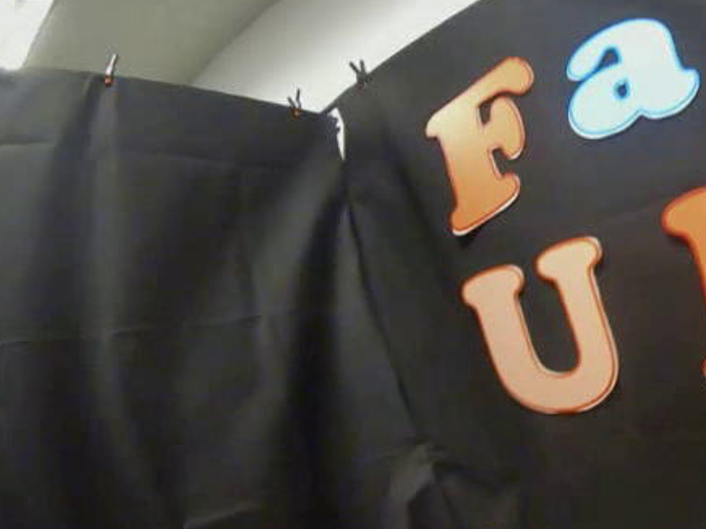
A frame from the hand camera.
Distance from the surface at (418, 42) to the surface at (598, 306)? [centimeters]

It's about 95.1 cm.

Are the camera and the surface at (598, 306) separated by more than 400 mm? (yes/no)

yes

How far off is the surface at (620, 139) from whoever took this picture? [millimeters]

769 mm, roughly.

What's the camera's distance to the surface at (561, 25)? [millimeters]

Roughly 903 mm from the viewpoint.

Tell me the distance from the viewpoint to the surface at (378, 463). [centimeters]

Somewhere near 107.9 cm.

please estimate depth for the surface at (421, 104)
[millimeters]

Somewhere near 1248 mm.

